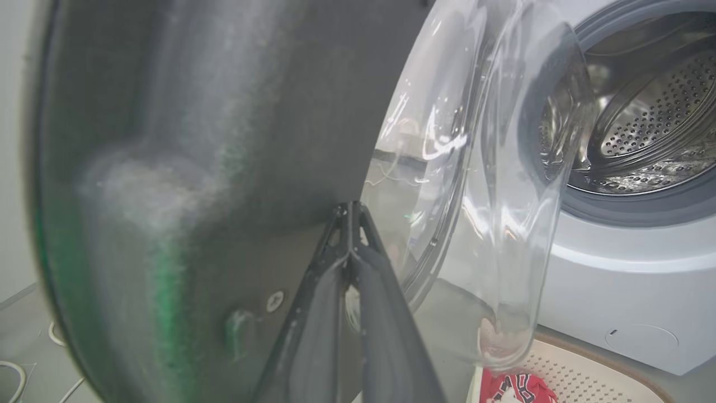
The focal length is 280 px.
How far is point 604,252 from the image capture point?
18.26 inches

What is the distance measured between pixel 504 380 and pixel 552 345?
0.10 meters

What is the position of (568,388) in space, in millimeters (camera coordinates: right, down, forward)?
(381, 347, 467)

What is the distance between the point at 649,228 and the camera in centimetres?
41.6

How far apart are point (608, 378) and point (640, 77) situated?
25.41 inches

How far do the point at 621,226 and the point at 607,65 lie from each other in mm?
427

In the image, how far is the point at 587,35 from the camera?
0.34m

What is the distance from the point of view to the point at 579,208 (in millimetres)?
453

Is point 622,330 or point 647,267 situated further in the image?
point 622,330

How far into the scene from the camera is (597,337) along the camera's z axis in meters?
0.54

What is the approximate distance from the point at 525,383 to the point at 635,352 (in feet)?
0.91

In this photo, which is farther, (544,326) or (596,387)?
(544,326)

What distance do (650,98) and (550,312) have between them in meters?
0.56

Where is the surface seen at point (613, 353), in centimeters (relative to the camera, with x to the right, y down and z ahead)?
(54.9, 33.9, 55.1)

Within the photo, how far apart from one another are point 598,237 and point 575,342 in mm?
278

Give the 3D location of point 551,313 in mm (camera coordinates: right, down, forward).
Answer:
(413, 251, 566)

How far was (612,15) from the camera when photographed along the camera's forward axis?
0.32 m

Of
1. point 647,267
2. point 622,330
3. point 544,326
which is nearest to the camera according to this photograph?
point 647,267

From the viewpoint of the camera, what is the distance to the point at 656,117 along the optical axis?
61.7 centimetres

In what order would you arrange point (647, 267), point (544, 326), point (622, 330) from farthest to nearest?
1. point (544, 326)
2. point (622, 330)
3. point (647, 267)

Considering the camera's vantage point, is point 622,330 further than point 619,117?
No

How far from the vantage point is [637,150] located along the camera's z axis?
0.67 metres

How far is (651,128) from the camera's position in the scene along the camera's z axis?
0.63m
